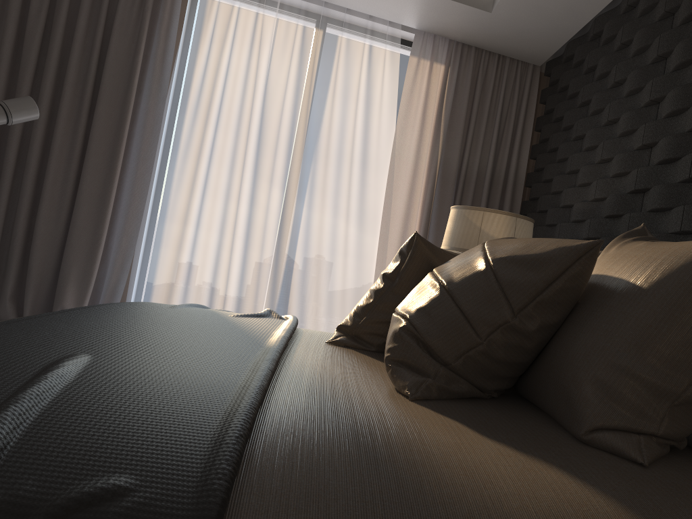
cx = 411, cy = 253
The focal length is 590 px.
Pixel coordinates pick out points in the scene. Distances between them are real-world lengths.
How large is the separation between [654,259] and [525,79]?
11.1 feet

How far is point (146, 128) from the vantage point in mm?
3532

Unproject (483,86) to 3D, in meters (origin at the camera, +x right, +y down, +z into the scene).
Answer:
(0.52, -1.19, 4.24)

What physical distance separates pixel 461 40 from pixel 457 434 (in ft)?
11.7

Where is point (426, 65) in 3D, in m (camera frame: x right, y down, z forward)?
(0.10, -1.30, 4.09)

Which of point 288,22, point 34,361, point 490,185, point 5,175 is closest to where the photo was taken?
point 34,361

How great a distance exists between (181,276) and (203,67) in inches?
51.6

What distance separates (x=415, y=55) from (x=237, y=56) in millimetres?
1173

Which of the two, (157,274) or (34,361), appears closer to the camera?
(34,361)

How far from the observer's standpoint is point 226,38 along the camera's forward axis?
3756 mm

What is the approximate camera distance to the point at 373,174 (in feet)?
13.1

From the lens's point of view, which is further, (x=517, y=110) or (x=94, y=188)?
(x=517, y=110)

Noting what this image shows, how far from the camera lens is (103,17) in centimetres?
345

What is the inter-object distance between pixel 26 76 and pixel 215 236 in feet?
4.41

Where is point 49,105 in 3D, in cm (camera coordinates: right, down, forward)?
(-205, -84, 338)

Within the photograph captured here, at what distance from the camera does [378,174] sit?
13.2 feet

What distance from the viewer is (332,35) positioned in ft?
12.8

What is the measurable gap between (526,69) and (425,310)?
3.43 meters

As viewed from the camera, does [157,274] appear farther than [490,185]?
No

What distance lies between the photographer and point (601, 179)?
2.95 meters

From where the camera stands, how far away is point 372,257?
13.2 feet

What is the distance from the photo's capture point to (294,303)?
393 centimetres

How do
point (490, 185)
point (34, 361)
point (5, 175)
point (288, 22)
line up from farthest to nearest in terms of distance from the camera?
point (490, 185)
point (288, 22)
point (5, 175)
point (34, 361)
